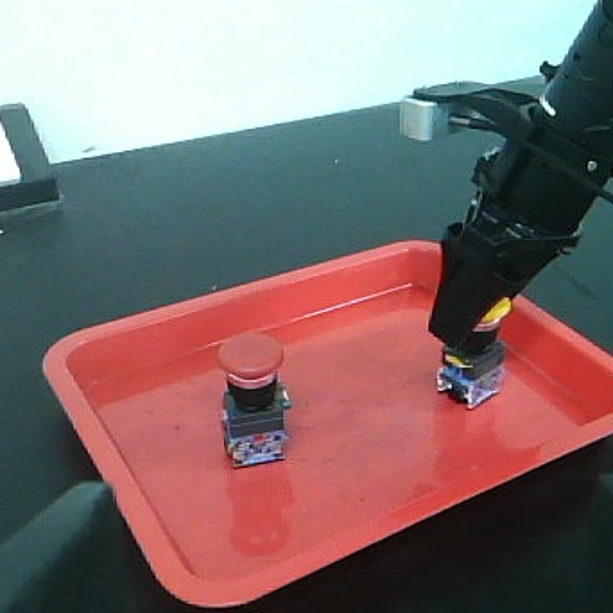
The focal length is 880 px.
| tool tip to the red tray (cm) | 43.1 |
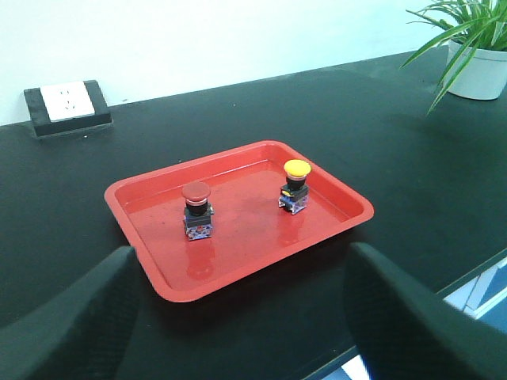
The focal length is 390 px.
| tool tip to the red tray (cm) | 43.4 |
